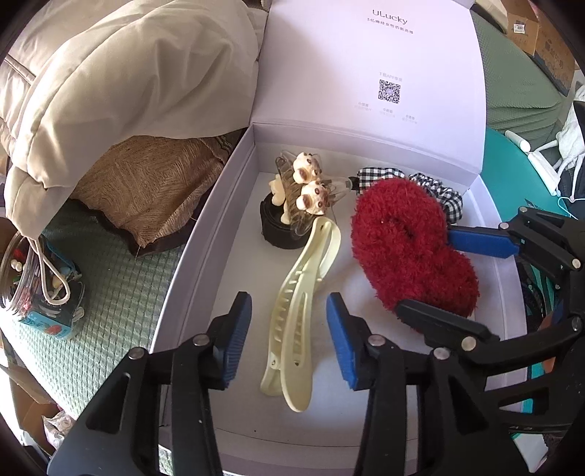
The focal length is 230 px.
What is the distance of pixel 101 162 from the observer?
0.411 feet

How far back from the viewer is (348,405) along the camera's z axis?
10.1cm

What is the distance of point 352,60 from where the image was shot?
0.393 ft

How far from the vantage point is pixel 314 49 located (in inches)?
4.71

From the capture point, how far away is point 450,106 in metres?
0.12

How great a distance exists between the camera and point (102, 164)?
0.414 feet
